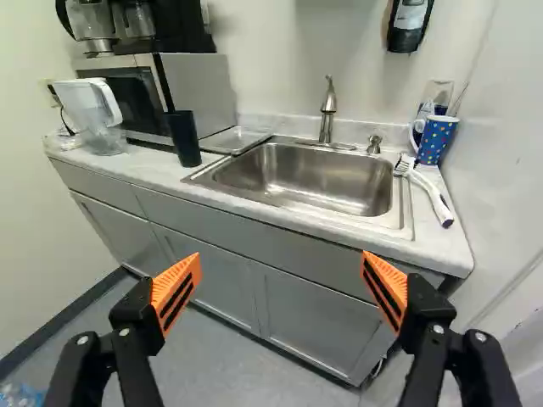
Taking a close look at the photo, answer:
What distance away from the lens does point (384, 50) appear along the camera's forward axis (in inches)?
26.78

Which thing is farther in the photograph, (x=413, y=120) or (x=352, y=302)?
(x=413, y=120)

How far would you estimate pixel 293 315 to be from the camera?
0.697 metres

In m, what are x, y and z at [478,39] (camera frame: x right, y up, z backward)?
(0.581, 0.510, -0.561)

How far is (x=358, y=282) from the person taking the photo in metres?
0.474

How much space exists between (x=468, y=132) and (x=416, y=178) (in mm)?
164

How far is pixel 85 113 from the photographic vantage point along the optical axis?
676 millimetres

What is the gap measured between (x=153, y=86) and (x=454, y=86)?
3.241 ft

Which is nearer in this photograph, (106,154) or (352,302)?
(352,302)

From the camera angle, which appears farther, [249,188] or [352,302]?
[249,188]

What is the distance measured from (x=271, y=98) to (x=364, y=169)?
1.760 feet

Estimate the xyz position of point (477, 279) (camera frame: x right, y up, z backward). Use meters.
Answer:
(0.318, -0.108, -0.321)

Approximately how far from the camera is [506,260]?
0.268m

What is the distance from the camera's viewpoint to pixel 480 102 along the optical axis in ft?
1.587

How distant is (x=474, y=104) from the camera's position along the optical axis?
0.517 metres

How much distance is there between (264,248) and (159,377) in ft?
2.692

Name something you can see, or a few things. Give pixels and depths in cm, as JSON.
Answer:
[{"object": "dotted blue mug", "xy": [437, 140], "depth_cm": 60.9}, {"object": "white-handled brush", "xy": [432, 192], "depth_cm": 49.1}, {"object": "dark cup", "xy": [184, 140], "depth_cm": 61.8}, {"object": "counter", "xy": [140, 172], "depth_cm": 65.6}, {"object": "shallow tray", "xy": [238, 138], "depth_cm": 90.6}, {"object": "microwave", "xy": [197, 89], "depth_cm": 76.3}]

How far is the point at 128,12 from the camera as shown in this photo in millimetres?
660
